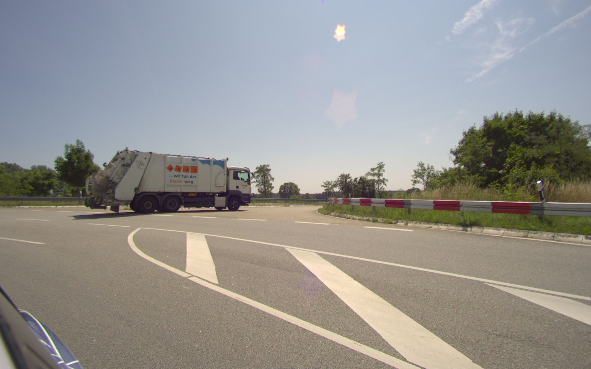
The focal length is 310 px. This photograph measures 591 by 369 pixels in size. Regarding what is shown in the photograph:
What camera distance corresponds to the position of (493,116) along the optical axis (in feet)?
95.2

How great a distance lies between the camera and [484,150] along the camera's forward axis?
25251mm

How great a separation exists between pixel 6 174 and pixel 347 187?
5393 centimetres

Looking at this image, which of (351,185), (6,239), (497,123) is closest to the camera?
(6,239)

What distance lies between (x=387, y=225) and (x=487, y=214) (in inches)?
119

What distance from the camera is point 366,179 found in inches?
2640

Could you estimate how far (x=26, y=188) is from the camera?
124ft

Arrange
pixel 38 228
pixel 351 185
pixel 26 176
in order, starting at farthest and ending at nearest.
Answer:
pixel 351 185, pixel 26 176, pixel 38 228

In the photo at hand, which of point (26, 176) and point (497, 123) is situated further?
point (26, 176)

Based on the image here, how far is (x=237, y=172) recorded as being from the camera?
21.0 m

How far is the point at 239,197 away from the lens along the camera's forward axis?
21206 mm

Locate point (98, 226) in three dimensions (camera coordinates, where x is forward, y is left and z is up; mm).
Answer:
(12311, 7724, -1666)

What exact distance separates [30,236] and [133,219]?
4980 mm

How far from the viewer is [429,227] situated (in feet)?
31.4

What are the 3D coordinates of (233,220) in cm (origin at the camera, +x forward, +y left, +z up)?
(1307, 243, -153)

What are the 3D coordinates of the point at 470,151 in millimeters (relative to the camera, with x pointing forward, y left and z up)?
(25011, -14661, 2523)

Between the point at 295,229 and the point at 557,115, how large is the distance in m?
28.3

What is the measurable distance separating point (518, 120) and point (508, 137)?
2366 millimetres

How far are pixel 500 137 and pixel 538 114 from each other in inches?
121

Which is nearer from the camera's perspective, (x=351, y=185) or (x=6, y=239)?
(x=6, y=239)

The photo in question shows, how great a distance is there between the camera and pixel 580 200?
9.48m

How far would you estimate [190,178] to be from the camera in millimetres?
19007

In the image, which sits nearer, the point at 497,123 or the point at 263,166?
the point at 497,123
